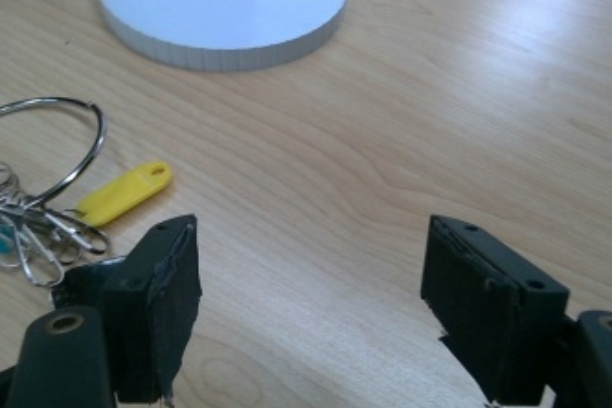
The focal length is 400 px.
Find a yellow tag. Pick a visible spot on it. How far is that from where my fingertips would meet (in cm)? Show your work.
Where the fingertips would meet: at (308, 243), depth ≈ 11.2 cm
Yellow tag: at (144, 181), depth ≈ 18.8 cm
Ahead = object depth − fingertip depth = 18.8 − 11.2 = 7.6 cm
Right of the fingertips ≈ -7.1 cm
Down from the fingertips ≈ -2.5 cm
Distance = √(ahead² + right² + down²) = √(7.6² + (-7.1)² + (-2.5)²) = 10.7 cm
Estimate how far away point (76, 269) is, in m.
0.16
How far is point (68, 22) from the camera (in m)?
0.25
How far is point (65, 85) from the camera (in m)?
0.23
